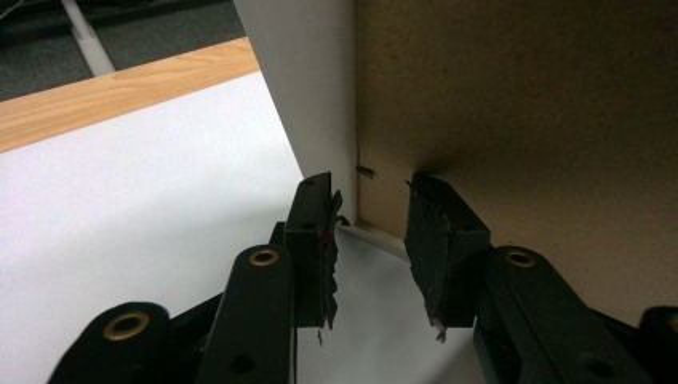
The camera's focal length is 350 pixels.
camera depth of the brown panel at (x=518, y=120) = 0.095 m
closer to camera (the point at (x=416, y=234) vs the point at (x=342, y=112)) = The point at (x=416, y=234)
camera-to-point at (x=168, y=244) distance = 0.188 m
the point at (x=638, y=92) observed depth = 0.075 m
depth of the point at (x=125, y=125) = 0.237 m
spatial distance the brown panel at (x=518, y=120) to the point at (x=558, y=224) = 0.039 m
the point at (x=638, y=92) distance from the point at (x=48, y=231) = 0.251 m
